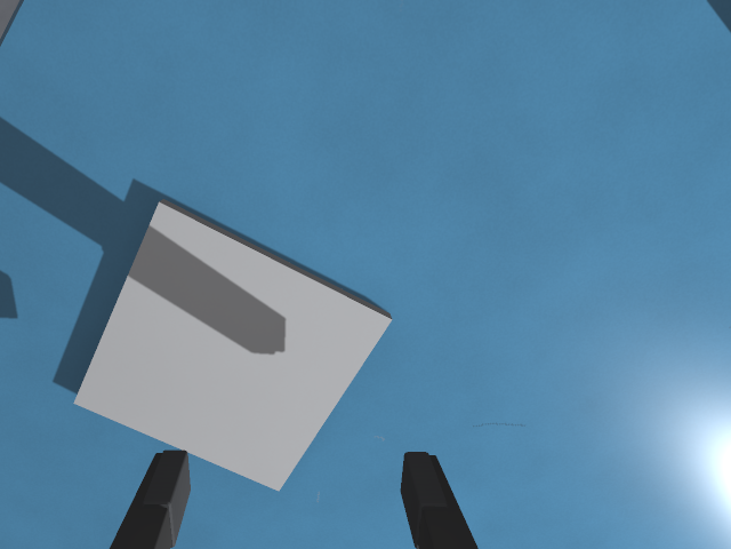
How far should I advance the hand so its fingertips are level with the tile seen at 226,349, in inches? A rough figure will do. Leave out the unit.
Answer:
1
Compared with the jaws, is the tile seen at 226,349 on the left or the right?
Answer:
left
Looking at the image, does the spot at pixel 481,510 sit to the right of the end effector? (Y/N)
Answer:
Y
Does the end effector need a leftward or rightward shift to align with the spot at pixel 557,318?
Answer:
right
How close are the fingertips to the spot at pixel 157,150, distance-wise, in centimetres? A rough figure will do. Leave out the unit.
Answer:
10
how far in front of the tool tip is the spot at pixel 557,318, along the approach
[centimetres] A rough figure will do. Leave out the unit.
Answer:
3
